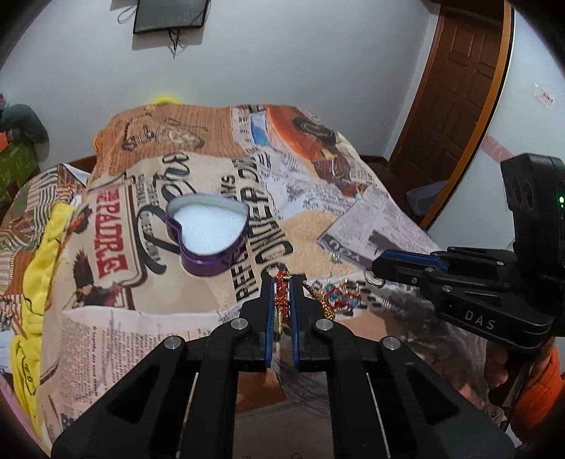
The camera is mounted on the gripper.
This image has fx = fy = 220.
Estimate the distance between the camera and point (x=404, y=248).
[a] 12.7 in
[b] 7.8 in
[a] 12.7 in
What's the distance from my viewpoint to point (x=117, y=311)?
[a] 18.8 in
[b] 10.1 in
[c] 2.9 in
[d] 5.4 in
[d] 5.4 in
how far apart the purple heart-shaped tin near (x=206, y=236) and point (x=404, y=248)
[a] 12.0 in
[b] 33.6 in
[c] 56.2 in
[d] 20.1 in
[a] 12.0 in
Can you estimate how far point (x=117, y=311) is from point (x=170, y=283)?
[a] 2.5 in
[b] 1.7 in
[a] 2.5 in
Compare the purple heart-shaped tin near (x=206, y=236) with point (x=326, y=111): which one is closer to the camera?
[a] the purple heart-shaped tin near (x=206, y=236)
[b] point (x=326, y=111)
[a] the purple heart-shaped tin near (x=206, y=236)
